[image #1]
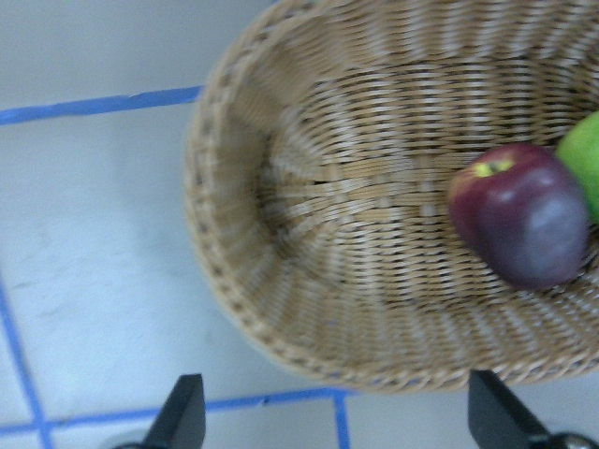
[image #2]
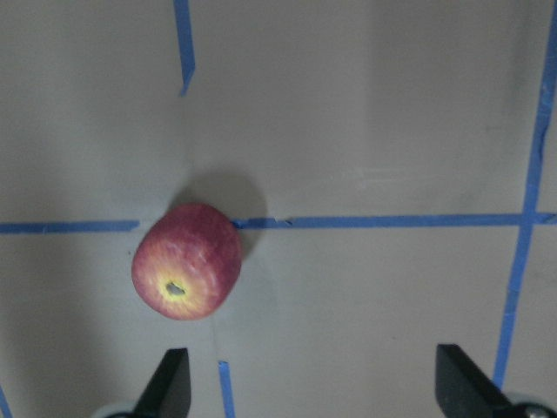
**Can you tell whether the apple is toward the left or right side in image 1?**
Right

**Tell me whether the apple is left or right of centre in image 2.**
Left

